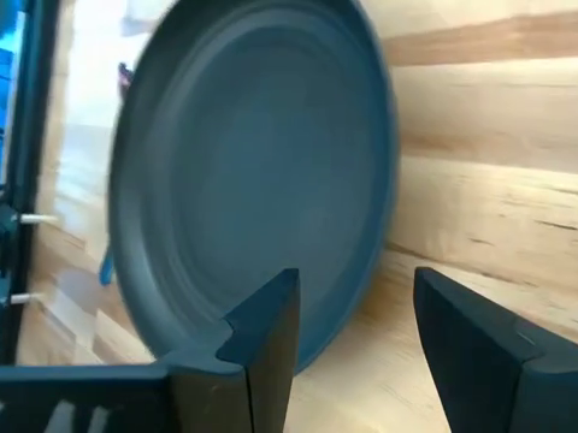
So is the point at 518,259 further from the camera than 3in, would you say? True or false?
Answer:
true
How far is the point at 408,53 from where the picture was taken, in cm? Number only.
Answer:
19.2
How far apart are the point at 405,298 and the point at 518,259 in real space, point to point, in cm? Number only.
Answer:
5.5
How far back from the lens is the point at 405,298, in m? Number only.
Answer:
0.185
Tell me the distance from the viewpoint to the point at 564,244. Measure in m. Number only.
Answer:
0.141
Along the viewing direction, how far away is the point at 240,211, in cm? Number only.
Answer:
26.4
